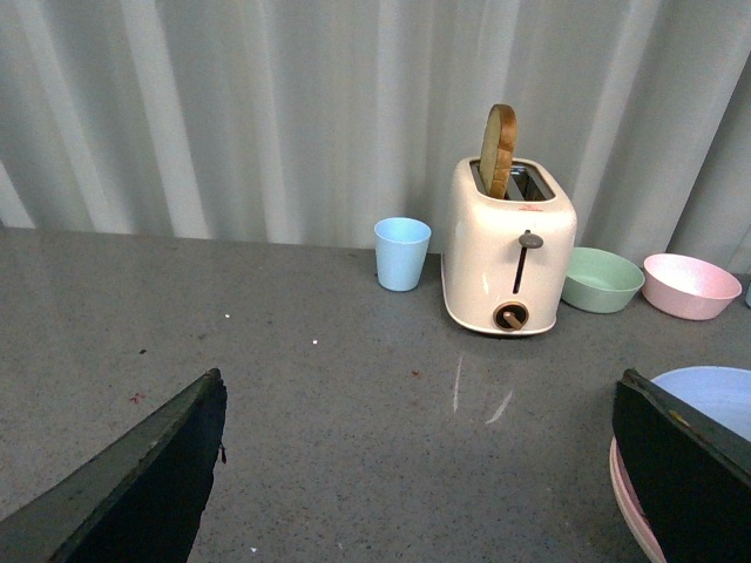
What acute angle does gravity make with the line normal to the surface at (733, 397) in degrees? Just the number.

64

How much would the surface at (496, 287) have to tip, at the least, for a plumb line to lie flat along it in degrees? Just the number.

0

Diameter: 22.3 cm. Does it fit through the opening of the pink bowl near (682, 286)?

no

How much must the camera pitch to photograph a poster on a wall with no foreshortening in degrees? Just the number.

30

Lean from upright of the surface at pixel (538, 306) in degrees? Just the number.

1

